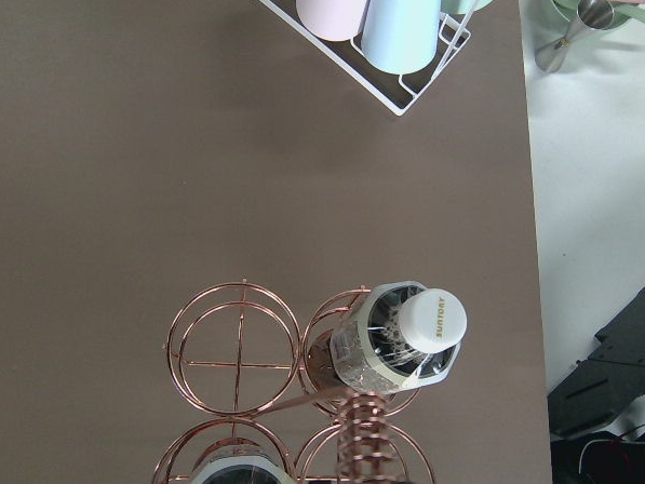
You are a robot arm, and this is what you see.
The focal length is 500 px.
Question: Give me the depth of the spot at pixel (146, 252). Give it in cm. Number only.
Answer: 54.3

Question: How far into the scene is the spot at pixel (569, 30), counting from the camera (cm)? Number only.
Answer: 64.3

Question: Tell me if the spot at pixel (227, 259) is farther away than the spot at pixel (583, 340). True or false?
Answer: False.

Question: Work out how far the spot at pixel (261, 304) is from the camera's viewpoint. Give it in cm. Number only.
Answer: 54.2

